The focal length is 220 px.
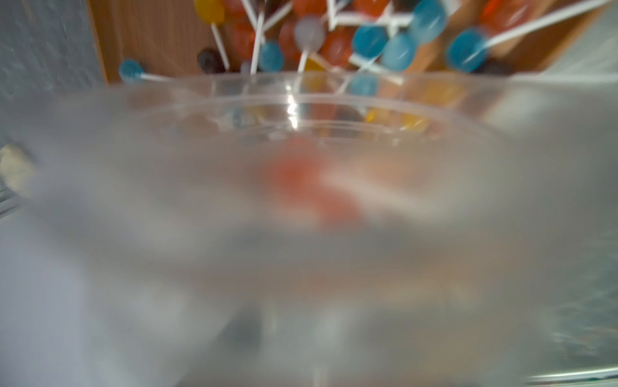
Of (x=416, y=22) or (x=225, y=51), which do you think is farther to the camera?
(x=225, y=51)

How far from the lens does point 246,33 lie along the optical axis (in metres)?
0.114

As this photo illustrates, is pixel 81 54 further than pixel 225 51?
Yes

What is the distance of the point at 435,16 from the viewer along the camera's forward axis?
9.0 centimetres

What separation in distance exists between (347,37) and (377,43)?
15 mm

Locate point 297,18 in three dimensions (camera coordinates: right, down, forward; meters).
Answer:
(-0.007, -0.077, 0.104)

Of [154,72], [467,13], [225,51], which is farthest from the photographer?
[154,72]

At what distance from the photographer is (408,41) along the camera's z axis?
9.7cm

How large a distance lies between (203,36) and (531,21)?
0.158 m

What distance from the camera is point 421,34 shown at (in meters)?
0.094

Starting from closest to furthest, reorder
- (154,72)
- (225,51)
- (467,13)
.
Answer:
(467,13)
(225,51)
(154,72)

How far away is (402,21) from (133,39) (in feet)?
0.545

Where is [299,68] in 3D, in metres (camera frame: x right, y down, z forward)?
(-0.006, -0.063, 0.119)

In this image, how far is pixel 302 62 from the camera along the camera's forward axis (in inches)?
4.56

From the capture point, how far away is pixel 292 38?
10.9 centimetres

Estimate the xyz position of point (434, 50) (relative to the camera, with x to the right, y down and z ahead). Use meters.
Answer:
(0.057, -0.061, 0.100)

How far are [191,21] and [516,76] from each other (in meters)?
0.170

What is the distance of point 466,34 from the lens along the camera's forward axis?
3.68 inches

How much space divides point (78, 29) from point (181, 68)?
0.295 feet

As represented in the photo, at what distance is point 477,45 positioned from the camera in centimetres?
9.5

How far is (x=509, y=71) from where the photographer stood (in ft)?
0.320

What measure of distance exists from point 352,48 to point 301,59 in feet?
0.089
